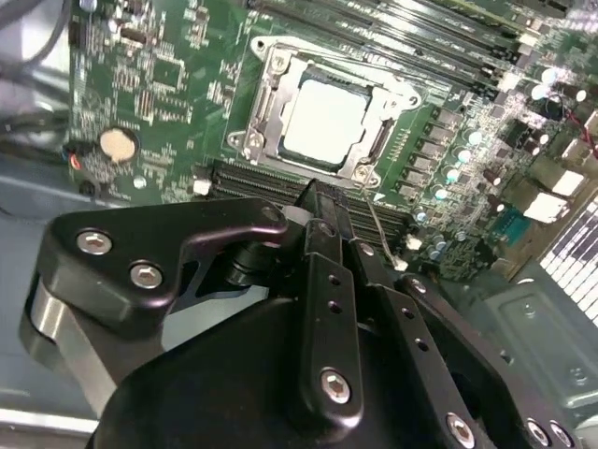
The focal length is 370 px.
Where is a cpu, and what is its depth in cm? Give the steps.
Pixel: (326, 121)
Edges: (312, 158), (338, 87)
Apparent size = √((338 − 312)² + (158 − 87)²) = 76 px
Physical size ≈ 4.4 cm
Distance = focal length × physical size / apparent size = 370 × 4.4 / 76 = 21.4 cm
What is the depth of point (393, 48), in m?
0.20
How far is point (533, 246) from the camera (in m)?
0.25
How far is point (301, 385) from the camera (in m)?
0.06
